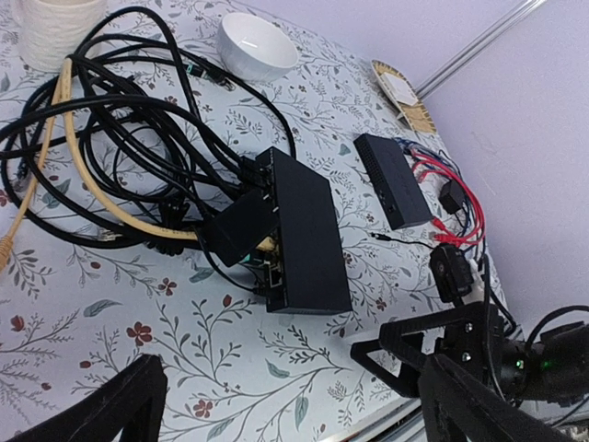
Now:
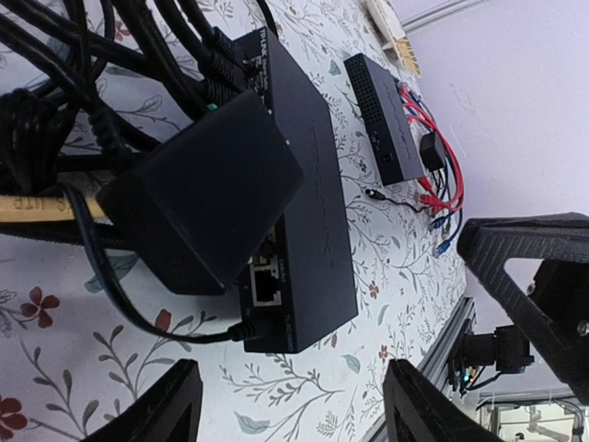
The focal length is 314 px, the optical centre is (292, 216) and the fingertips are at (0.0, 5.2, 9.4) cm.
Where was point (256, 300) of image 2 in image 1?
[271, 284]
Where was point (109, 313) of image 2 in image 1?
[200, 293]
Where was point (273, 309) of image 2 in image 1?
[278, 287]
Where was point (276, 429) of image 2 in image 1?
[294, 380]
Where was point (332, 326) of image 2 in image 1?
[320, 306]
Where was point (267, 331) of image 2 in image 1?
[273, 296]
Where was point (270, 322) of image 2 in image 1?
[276, 293]
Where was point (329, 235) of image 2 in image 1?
[321, 257]
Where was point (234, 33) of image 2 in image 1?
[262, 144]
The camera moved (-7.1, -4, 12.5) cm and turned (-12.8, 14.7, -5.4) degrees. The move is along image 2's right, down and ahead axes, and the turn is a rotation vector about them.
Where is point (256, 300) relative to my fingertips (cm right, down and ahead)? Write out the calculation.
Same point in image 1: (271, 284)
Lens distortion: small
Corrected for the turn = (271, 284) rotated by (12.8, -14.7, 5.4) degrees = (185, 208)
Disparity in y = 208 - 300 = -92 px
Pixels from centre = 208 - 216 = -8 px
Depth = (focal length * move down - pixels from centre * move ahead) / disparity = (314 * (-4) - (-8) * 12.5) / (-92) = (-1256 - (-100)) / (-92) = -1156 / (-92) = 12.6 cm
Right of the camera = (x - centre x) * depth / focal length = (256 - 292) * 12.6 / 314 = -1.4 cm
Down from the camera = (y - centre y) * depth / focal length = (300 - 216) * 12.6 / 314 = 3.4 cm
From the fingertips = (right, down, depth) - fingertips = (-1.4, 3.4, 12.6) - (0.0, 5.2, 9.4) = (-1.4, -1.8, 3.2) cm
Between the fingers? no
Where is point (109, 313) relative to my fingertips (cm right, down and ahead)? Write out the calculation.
Same point in image 1: (200, 293)
Lens distortion: too large to triangulate
Depth by eye: about 10.8 cm
Right of the camera: about -7.3 cm
Down from the camera: about 3.9 cm
From the fingertips = (right, down, depth) - fingertips = (-7.3, 3.9, 10.8) - (0.0, 5.2, 9.4) = (-7.3, -1.3, 1.4) cm
Between the fingers? no
